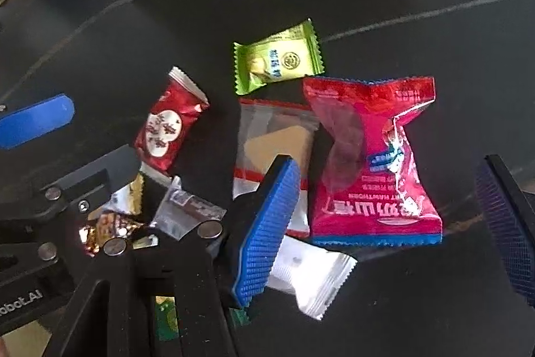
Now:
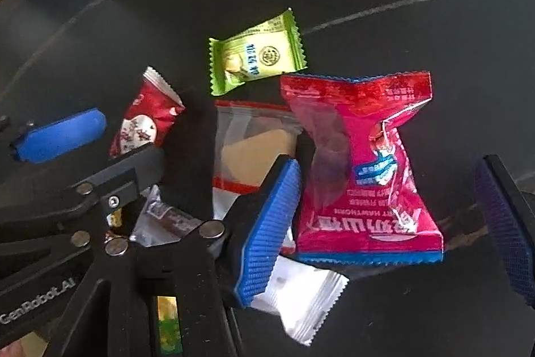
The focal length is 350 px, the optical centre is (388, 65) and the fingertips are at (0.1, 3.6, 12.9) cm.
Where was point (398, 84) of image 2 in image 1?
[406, 87]
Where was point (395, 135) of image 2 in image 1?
[402, 132]
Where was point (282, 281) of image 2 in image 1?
[297, 261]
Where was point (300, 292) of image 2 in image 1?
[313, 271]
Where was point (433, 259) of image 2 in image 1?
[433, 241]
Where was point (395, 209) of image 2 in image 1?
[401, 194]
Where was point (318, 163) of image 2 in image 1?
[335, 154]
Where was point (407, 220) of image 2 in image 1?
[411, 204]
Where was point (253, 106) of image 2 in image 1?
[275, 105]
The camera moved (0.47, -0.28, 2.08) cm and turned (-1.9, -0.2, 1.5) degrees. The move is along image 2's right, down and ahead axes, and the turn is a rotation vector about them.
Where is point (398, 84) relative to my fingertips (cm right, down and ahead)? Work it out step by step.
Same point in image 1: (406, 87)
Lens distortion: small
With the camera's turn undone = (406, 87) rotated by (1.9, 0.2, -1.5) degrees = (408, 75)
Shift in x = 408 - 398 = 10 px
Pixels from centre = 408 - 388 = 20 px
Depth = (focal length × move right - pixels from centre × move ahead) / shift = (350 × 0.47 - 20 × 2.08) / 10 = (164.5 - 41.6) / 10 = 122.9 / 10 = 12.3 cm
Right of the camera = (x - centre x) × depth / focal length = (398 - 388) × 12.3 / 350 = 0.4 cm
Down from the camera = (y - centre y) × depth / focal length = (84 - 65) × 12.3 / 350 = 0.7 cm
From the fingertips = (right, down, depth) - fingertips = (0.4, 0.7, 12.3) - (0.1, 3.6, 12.9) = (0.3, -2.9, -0.6) cm
If I closed now, would that point be between the fingertips? no
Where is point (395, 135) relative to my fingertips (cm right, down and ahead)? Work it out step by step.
Same point in image 1: (402, 132)
Lens distortion: too large to triangulate
Depth ≈ 12.0 cm
Right of the camera = (x - centre x) × depth / focal length = (395 - 388) × 12.0 / 350 = 0.2 cm
Down from the camera = (y - centre y) × depth / focal length = (135 - 65) × 12.0 / 350 = 2.4 cm
From the fingertips = (right, down, depth) - fingertips = (0.2, 2.4, 12.0) - (0.1, 3.6, 12.9) = (0.1, -1.2, -0.9) cm
If I closed now, would that point be between the fingertips? maybe
